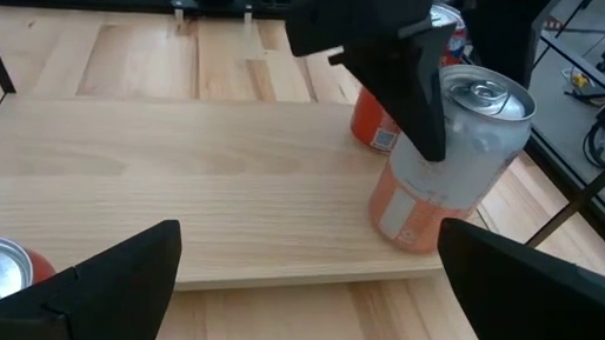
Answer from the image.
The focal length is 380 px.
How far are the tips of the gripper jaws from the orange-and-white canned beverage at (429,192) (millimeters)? approximately 164 millimetres
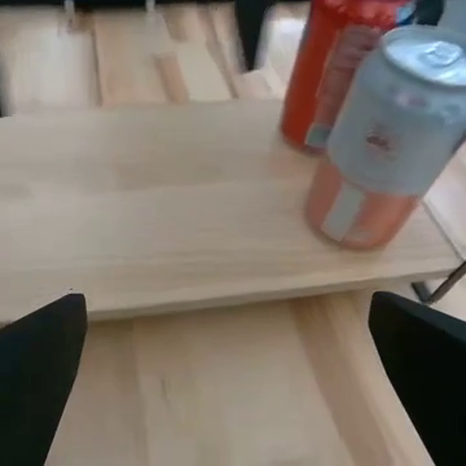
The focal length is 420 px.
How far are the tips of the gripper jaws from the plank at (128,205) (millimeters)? approximately 201 millimetres
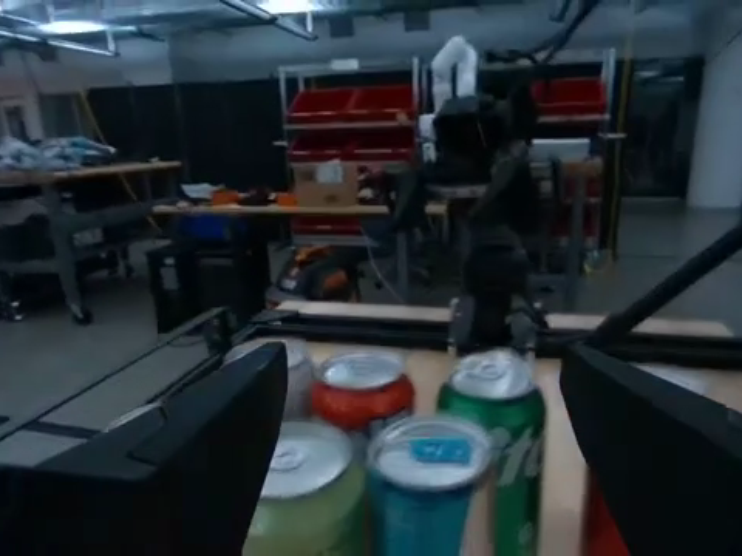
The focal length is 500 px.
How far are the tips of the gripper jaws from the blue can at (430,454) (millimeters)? approximately 107 millimetres
